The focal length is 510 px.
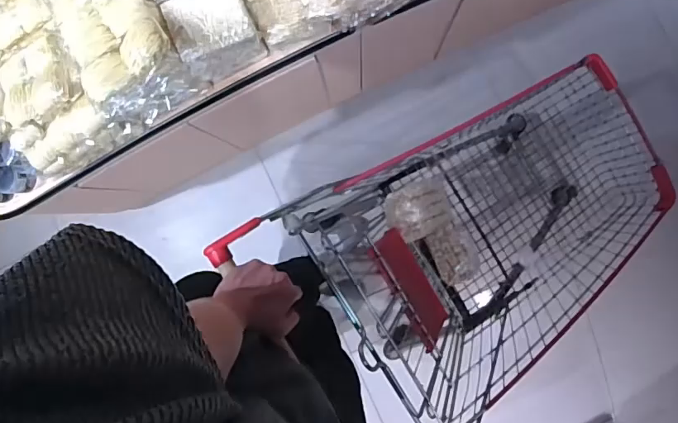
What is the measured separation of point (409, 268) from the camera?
1.050 meters

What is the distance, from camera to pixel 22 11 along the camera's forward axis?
70.1 centimetres

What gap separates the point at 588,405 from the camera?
5.022ft

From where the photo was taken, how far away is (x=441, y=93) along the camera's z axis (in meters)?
1.587

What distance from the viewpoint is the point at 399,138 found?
5.473 ft

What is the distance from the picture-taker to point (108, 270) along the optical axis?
0.286m

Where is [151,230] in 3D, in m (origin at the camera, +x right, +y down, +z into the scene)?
(-0.606, 0.064, 1.572)

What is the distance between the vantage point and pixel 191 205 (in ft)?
5.235

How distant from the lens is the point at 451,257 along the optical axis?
3.540ft

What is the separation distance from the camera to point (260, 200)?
61.95 inches

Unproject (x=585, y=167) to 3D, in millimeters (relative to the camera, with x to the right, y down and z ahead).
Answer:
(607, -105, 1133)
